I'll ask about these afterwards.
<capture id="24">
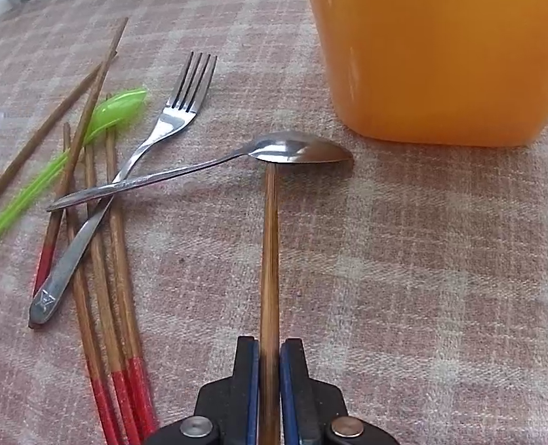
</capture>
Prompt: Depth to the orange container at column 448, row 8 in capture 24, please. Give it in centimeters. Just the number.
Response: 10.2

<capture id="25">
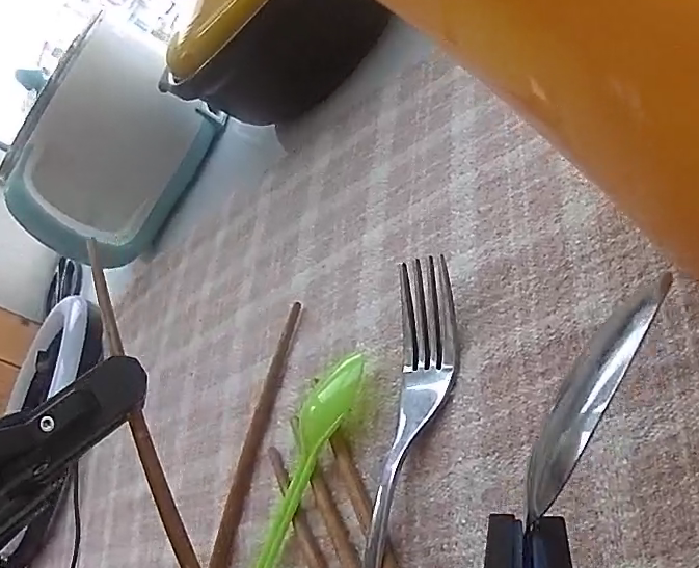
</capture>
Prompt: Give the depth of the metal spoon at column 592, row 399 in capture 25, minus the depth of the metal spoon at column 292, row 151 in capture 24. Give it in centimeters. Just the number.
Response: -6.9

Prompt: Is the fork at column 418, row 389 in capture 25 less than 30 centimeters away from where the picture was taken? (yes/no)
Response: Yes

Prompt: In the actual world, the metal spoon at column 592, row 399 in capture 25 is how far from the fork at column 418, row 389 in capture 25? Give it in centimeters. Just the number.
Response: 9.2

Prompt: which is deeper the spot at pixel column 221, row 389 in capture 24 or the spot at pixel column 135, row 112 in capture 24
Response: spot at pixel column 135, row 112 in capture 24

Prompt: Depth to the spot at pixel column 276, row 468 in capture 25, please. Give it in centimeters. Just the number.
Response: 24.0

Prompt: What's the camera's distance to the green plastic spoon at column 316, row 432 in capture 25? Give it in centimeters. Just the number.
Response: 21.9

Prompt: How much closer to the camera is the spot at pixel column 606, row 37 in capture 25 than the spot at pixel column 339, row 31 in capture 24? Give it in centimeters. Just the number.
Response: 5.0

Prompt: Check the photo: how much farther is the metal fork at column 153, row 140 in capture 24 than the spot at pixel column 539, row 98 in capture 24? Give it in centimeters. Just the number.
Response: 7.6

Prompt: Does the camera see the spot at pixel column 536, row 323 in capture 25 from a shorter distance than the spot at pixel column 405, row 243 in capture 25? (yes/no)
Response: Yes

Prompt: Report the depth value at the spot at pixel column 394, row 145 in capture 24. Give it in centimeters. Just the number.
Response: 18.1

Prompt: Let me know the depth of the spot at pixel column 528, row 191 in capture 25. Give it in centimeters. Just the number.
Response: 20.6

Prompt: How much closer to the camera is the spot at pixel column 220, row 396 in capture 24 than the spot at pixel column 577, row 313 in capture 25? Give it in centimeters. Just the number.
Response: 8.2

